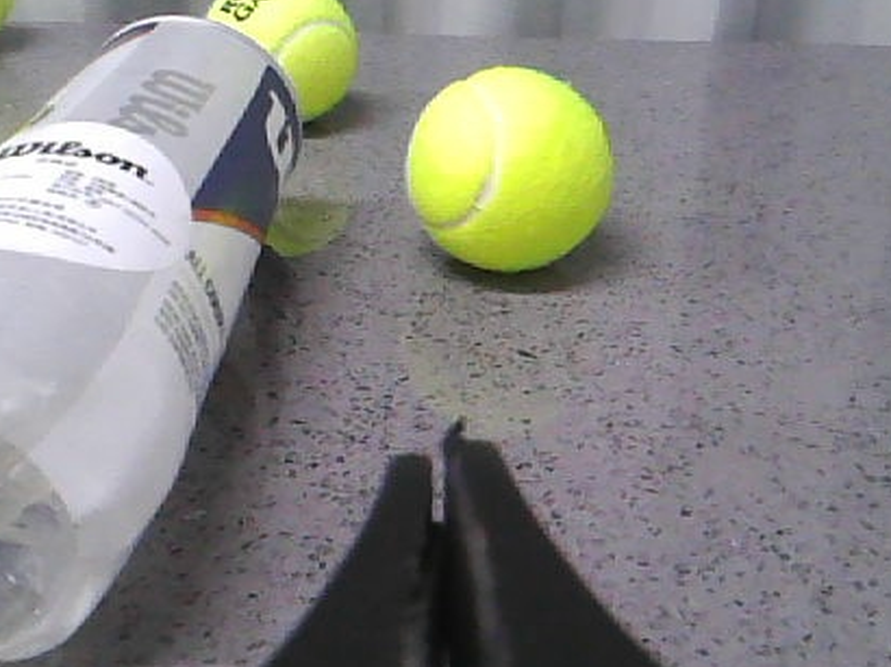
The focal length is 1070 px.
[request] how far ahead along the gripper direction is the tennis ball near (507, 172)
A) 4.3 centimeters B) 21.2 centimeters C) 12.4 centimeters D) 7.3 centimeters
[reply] B)
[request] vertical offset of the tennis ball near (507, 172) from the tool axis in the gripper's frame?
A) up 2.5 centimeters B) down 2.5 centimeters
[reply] B)
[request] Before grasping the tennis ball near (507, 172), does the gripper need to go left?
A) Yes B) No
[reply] B)
